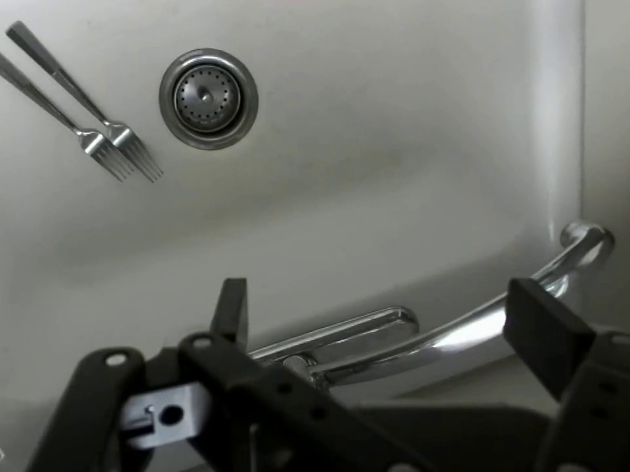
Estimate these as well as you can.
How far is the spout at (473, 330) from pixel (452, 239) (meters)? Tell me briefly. The distance from the spout at (473, 330) to pixel (452, 239) is 0.219 meters.
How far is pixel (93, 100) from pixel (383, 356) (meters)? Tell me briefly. The distance from pixel (93, 100) to pixel (383, 356) is 0.412 meters.
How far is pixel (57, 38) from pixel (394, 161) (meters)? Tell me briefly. The distance from pixel (57, 38) to pixel (394, 161) is 0.412 meters.
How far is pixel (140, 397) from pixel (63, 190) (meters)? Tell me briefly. The distance from pixel (140, 397) to pixel (63, 190) is 0.509 meters.
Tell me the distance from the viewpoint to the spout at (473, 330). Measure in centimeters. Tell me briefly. Seen from the camera, the spout at (473, 330) lies at a depth of 33.7 centimeters.
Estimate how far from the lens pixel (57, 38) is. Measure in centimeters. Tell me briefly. The distance between the lens and pixel (57, 38) is 49.0 centimeters.
